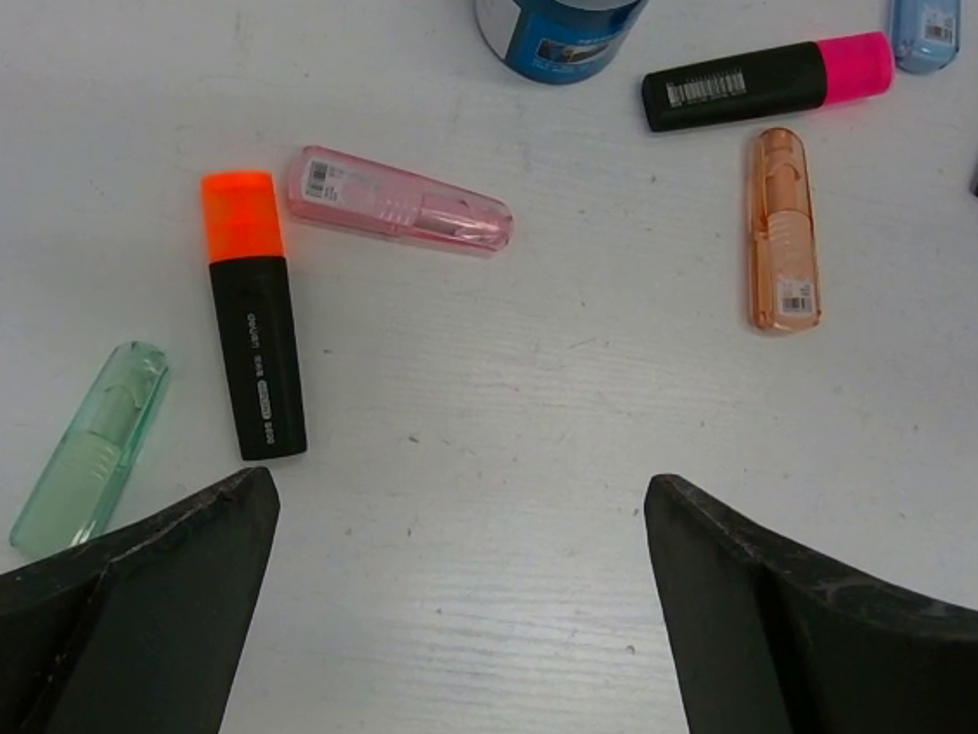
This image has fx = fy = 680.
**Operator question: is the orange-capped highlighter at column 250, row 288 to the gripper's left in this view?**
Yep

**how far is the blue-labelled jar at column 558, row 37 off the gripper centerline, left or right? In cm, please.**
Right: 3.2 centimeters

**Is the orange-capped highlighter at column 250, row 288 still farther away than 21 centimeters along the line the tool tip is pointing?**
Nope

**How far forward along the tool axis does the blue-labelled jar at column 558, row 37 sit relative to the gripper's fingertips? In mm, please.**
177 millimeters

